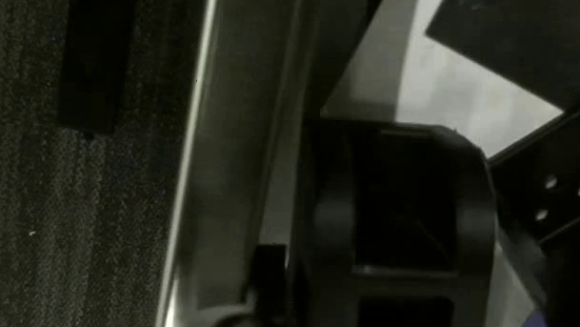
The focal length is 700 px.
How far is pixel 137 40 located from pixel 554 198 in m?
0.774

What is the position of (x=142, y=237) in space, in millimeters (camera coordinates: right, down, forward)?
(-206, 104, 970)

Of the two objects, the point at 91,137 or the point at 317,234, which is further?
the point at 91,137

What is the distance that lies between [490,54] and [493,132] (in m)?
0.023

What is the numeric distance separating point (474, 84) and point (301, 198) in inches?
2.80

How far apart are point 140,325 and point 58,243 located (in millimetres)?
165

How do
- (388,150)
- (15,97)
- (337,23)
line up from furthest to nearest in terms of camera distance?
(15,97)
(337,23)
(388,150)

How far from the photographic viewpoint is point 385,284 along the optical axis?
5.69 inches

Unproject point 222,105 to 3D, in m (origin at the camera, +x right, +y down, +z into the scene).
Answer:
(-0.013, -0.011, 0.134)

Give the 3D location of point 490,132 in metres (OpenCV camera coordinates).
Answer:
(0.059, -0.009, 0.208)

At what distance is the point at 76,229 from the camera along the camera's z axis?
3.164 ft

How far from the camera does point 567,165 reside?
0.199m

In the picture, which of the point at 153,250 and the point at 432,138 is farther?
the point at 153,250

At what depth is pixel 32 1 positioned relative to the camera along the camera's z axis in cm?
89.2

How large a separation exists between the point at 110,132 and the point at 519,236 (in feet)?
2.485

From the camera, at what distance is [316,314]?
5.76 inches

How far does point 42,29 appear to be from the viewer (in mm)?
900

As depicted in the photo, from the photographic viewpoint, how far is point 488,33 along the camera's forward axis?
7.97 inches

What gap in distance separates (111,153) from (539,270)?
2.686 feet

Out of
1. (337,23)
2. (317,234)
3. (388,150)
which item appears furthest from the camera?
(337,23)

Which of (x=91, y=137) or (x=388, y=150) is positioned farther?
(x=91, y=137)

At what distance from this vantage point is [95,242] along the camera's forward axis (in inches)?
38.17

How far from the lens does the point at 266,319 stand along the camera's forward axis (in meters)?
0.126
